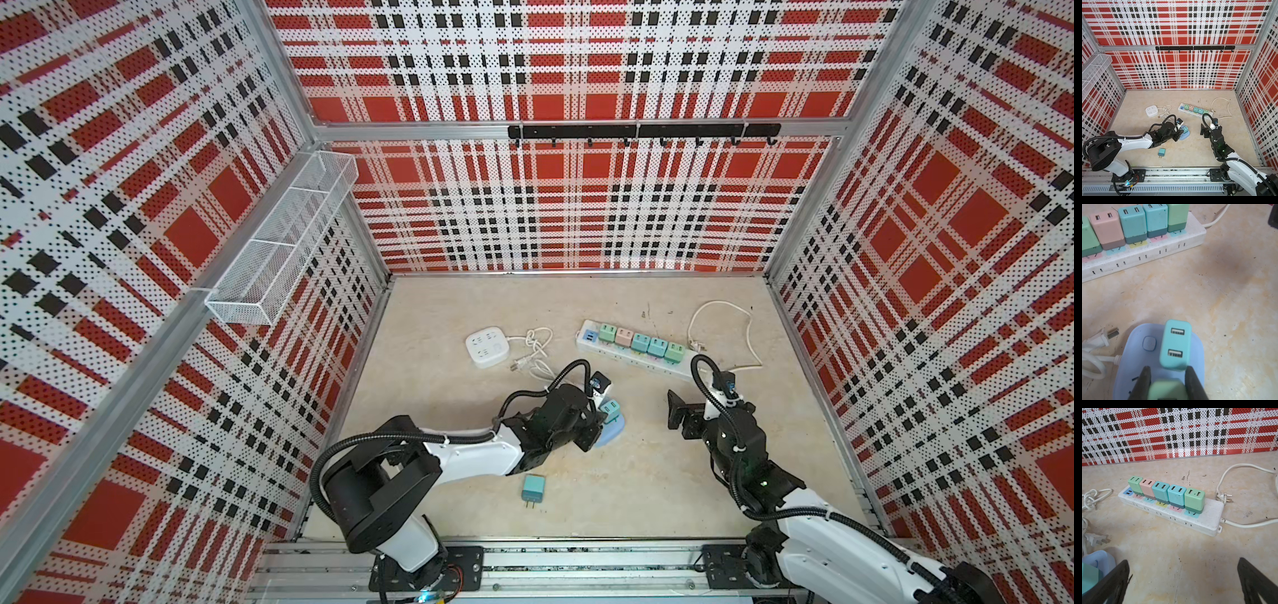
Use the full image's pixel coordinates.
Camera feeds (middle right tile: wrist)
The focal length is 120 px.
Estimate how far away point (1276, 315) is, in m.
0.204
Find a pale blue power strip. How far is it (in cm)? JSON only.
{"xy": [1135, 359], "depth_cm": 14.1}
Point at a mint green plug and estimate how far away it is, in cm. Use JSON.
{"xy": [1166, 396], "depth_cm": 6.6}
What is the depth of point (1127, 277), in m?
0.230
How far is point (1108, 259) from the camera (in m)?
0.208
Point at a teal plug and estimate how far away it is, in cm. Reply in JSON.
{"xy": [1175, 344], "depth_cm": 10.6}
